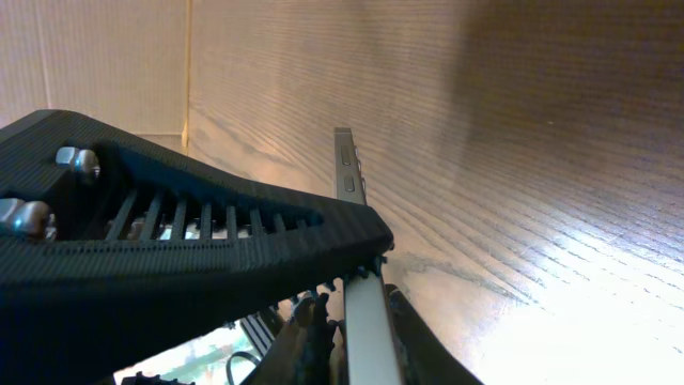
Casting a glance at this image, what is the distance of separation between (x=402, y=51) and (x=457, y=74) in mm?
51

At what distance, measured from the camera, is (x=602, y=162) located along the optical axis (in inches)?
6.25

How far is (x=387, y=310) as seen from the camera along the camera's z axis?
0.241 ft

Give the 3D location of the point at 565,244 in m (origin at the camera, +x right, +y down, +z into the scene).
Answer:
(0.115, 0.027, 0.174)

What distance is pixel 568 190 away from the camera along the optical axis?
171mm

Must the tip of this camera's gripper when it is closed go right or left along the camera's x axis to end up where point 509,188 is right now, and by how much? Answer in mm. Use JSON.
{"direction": "right", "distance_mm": 96}

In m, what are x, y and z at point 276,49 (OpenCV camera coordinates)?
(-0.070, -0.159, 0.389)

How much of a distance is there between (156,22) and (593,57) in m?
0.659

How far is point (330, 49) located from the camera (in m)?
0.312

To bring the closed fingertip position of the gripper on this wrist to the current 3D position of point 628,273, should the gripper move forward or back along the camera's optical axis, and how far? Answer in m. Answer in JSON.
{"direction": "forward", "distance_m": 0.060}

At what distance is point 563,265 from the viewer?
0.176 m

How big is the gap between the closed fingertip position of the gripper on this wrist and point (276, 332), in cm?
36.8

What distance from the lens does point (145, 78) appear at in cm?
62.2

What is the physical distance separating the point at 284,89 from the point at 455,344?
296mm

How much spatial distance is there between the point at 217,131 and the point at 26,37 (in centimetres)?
30.3

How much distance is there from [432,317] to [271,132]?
0.273 meters

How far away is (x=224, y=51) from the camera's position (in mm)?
511

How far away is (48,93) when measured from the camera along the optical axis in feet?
1.810

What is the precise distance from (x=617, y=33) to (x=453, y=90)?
3.29 inches

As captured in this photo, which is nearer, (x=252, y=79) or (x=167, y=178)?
(x=167, y=178)

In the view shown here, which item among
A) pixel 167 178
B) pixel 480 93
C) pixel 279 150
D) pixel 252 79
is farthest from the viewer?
pixel 252 79

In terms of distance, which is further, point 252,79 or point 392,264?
point 252,79

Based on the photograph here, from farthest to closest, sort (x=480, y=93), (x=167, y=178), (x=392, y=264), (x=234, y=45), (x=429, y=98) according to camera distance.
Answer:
(x=234, y=45) → (x=392, y=264) → (x=429, y=98) → (x=480, y=93) → (x=167, y=178)

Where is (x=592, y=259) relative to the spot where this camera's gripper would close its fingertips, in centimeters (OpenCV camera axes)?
(12.2, -0.2, 7.1)

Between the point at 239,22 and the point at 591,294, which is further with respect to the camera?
the point at 239,22

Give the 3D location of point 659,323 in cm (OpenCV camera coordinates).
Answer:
(13.8, 5.7, 14.8)

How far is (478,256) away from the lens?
214mm
